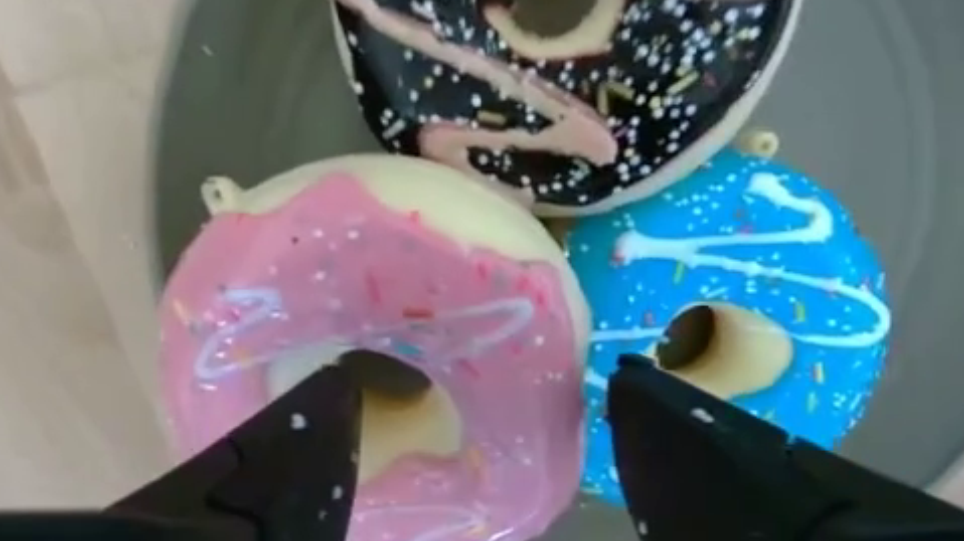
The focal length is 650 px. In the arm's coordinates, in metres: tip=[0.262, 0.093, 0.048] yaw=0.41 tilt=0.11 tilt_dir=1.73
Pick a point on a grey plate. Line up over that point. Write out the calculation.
Grey plate: pixel (950, 123)
Going straight down, the gripper lands at: (484, 379)
Gap right in the picture ≈ 0.119 m
Gap up in the picture ≈ 0.040 m
Picture right, in the arm's axes = (cos(yaw), sin(yaw)) = (cos(0.41), sin(0.41)) = (0.917, 0.399)
Picture up, in the arm's axes = (-sin(yaw), cos(yaw)) = (-0.399, 0.917)
Move = gap right × picture right + gap up × picture up = 0.119 × (0.917, 0.399) + 0.040 × (-0.399, 0.917) = (0.093, 0.084) m
New position = tip + move = (0.262, 0.093) + (0.093, 0.084) = (0.355, 0.177) m
Distance to move = √(0.093² + 0.084²) = 0.125 m
Lined up already (within 0.02 m)? 0.125 ≥ 0.02, so no
